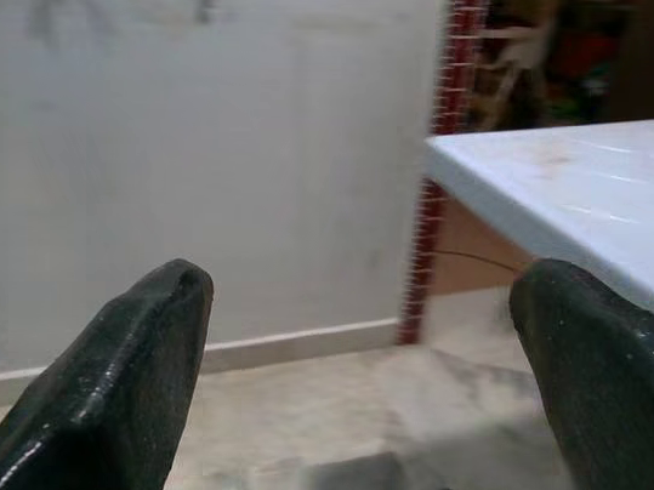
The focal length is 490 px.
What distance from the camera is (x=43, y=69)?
840 millimetres

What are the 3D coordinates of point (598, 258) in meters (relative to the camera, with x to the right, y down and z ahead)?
(0.216, 0.011, 0.393)

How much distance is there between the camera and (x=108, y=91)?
0.869m

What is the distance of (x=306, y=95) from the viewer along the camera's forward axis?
948 mm

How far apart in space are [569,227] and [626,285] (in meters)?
0.076

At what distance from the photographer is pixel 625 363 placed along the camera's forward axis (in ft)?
0.225

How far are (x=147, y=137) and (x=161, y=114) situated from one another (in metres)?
0.051

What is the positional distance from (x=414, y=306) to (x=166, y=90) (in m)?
0.776

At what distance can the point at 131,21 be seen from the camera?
0.841 m

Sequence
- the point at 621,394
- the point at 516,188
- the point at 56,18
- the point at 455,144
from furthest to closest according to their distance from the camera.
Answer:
the point at 56,18, the point at 455,144, the point at 516,188, the point at 621,394

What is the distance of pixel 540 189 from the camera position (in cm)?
49.9

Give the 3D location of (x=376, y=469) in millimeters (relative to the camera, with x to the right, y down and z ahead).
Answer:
(102, 462, 995)

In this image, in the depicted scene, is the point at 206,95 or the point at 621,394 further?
the point at 206,95

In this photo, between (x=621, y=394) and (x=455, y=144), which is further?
(x=455, y=144)

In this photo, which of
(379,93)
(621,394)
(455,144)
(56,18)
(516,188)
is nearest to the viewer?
(621,394)

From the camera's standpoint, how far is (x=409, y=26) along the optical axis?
93.9cm

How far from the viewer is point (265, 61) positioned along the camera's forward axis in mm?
904

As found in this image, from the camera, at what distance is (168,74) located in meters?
0.879

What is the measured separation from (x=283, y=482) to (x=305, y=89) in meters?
0.771

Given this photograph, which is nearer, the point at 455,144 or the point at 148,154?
the point at 455,144

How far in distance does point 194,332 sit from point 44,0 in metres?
0.950

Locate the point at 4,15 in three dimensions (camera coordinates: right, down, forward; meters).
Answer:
(-0.534, -0.380, 0.813)

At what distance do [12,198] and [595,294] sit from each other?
1028 mm
